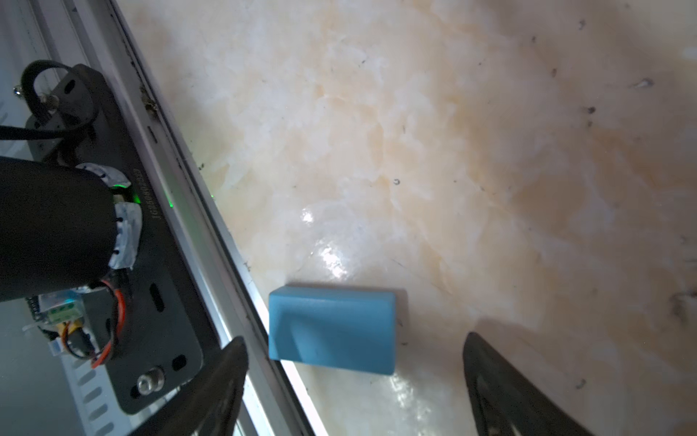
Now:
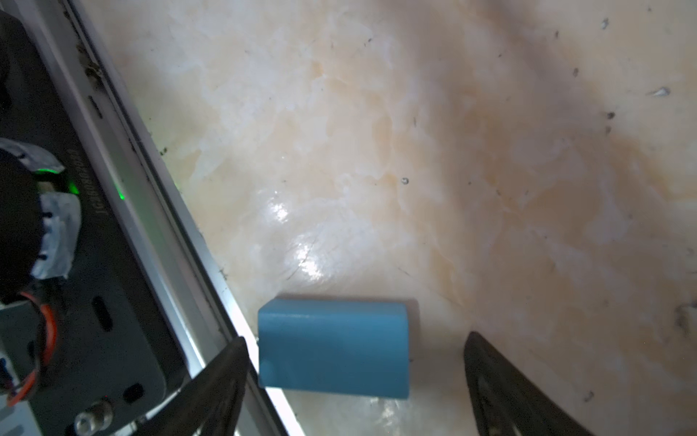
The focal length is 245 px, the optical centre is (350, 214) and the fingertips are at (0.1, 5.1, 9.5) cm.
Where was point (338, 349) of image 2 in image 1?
[335, 329]
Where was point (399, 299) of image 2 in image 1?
[391, 289]
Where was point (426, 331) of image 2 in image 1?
[417, 318]
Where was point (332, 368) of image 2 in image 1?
[331, 345]
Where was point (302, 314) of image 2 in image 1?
[306, 298]
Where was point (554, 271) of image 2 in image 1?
[540, 261]
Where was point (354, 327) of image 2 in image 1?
[349, 310]
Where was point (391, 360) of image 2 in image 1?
[379, 341]
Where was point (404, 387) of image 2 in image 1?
[390, 366]
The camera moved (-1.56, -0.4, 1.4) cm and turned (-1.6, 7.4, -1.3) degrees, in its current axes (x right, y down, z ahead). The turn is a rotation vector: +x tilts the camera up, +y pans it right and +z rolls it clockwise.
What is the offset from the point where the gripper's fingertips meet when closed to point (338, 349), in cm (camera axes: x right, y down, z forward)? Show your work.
Match in image 1: (335, 329)
Lens distortion: small
With the camera's turn undone = (335, 329) rotated by (1.6, -7.4, 1.3) degrees = (301, 322)
Disparity in x = 301 - 338 = -37 px
Pixels from centre = 301 - 350 = -49 px
Depth = (focal length × move right - pixels from centre × move ahead) / disparity = (245 × (-1.56) - (-49) × 1.4) / (-37) = (-382.2 - (-68.6)) / (-37) = -313.6 / (-37) = 8.5 cm
Right of the camera ≈ -0.4 cm
Down from the camera ≈ 4.4 cm
Offset = (right, down, depth) - fingertips = (-0.4, 4.4, 8.5) - (0.1, 5.1, 9.5) = (-0.5, -0.7, -1.0) cm
Between the fingers? maybe
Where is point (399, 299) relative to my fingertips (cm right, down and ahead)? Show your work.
Match in image 1: (391, 289)
Lens distortion: small
With the camera's turn undone = (391, 289) rotated by (1.6, -7.4, 1.3) degrees = (357, 281)
Disparity in x = 357 - 399 = -42 px
Pixels from centre = 357 - 350 = 7 px
Depth = (focal length × move right - pixels from centre × move ahead) / disparity = (245 × (-1.56) - 7 × 1.4) / (-42) = (-382.2 - 9.8) / (-42) = -392 / (-42) = 9.3 cm
Right of the camera ≈ 1.9 cm
Down from the camera ≈ 3.0 cm
Offset = (right, down, depth) - fingertips = (1.9, 3.0, 9.3) - (0.1, 5.1, 9.5) = (1.8, -2.1, -0.2) cm
Between the fingers? no
